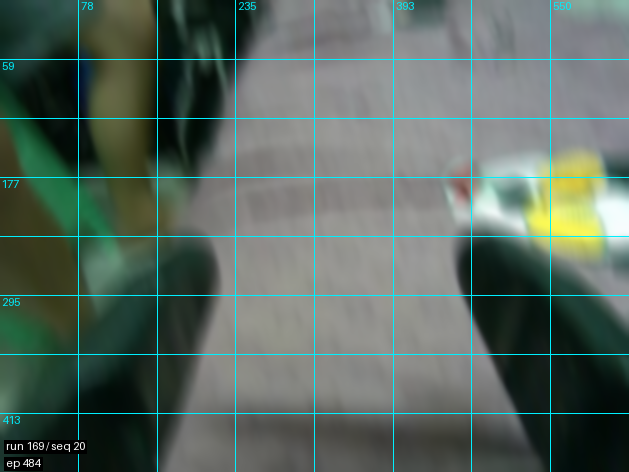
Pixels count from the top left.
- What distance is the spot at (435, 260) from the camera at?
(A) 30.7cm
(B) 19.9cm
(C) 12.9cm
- B
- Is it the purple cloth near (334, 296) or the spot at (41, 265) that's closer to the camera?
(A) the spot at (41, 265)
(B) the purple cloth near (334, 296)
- B
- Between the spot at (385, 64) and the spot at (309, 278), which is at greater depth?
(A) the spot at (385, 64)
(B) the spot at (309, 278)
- A
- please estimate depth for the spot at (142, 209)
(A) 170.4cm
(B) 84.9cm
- B
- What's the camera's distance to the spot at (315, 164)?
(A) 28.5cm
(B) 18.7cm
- A
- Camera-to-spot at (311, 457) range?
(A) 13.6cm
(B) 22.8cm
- A
